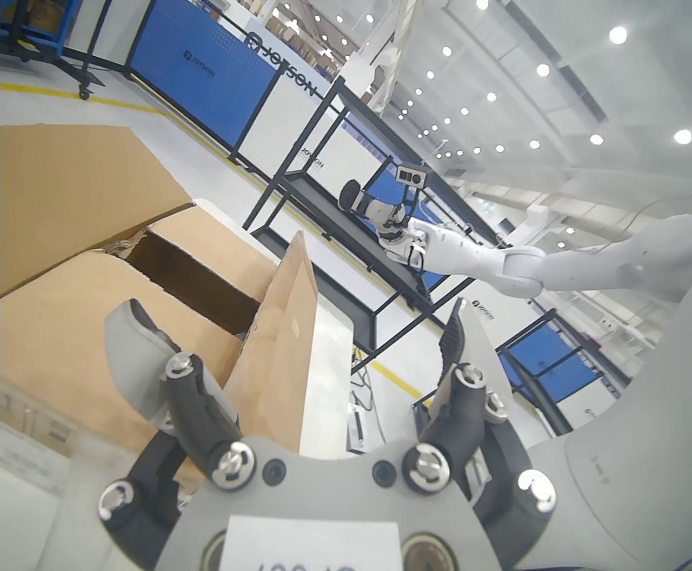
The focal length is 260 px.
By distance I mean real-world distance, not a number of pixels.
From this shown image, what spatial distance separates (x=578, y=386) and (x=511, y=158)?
4.767m

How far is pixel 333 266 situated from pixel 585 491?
2569 millimetres

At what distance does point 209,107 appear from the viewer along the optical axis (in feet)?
9.045

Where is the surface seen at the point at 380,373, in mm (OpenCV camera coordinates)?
(365, 617, 1907)

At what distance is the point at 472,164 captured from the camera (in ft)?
19.570

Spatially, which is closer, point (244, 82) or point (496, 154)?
point (244, 82)

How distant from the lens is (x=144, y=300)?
211 millimetres

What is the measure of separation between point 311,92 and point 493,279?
287.2 cm

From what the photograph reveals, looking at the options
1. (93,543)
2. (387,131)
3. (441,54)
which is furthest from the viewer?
(441,54)

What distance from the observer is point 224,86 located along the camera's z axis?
265.5 centimetres

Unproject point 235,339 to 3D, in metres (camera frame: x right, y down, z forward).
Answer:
(-0.090, 0.046, 0.243)

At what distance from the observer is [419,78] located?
17.468ft

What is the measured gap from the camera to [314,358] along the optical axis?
585mm

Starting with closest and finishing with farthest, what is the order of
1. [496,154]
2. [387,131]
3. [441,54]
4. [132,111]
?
[387,131] → [132,111] → [441,54] → [496,154]

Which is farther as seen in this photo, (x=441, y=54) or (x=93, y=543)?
(x=441, y=54)

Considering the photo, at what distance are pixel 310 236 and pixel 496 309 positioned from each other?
8.654ft

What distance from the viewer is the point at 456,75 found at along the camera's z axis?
15.045 feet

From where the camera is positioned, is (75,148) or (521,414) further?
(521,414)

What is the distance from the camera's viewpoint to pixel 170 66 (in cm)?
261.7

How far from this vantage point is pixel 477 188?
5961 mm

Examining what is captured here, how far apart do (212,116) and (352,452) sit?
135.45 inches

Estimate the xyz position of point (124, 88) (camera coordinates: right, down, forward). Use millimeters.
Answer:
(-2098, -2048, 2419)

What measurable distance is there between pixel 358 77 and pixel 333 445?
5717 mm
